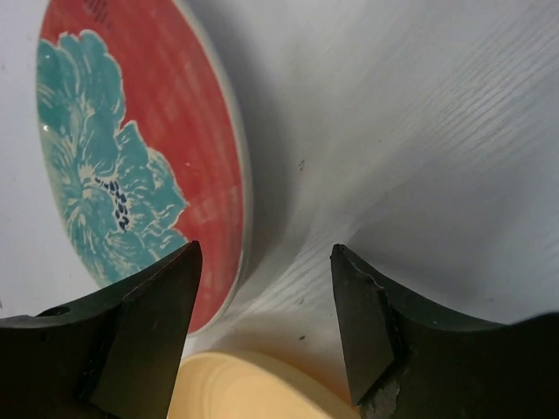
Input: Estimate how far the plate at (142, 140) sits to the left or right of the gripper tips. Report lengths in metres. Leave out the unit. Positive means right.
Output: -0.078
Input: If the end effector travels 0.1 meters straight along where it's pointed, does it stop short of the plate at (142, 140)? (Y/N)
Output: N.
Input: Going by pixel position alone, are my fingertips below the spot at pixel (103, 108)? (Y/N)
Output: Y.
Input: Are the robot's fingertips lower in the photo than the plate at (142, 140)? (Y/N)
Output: Y.
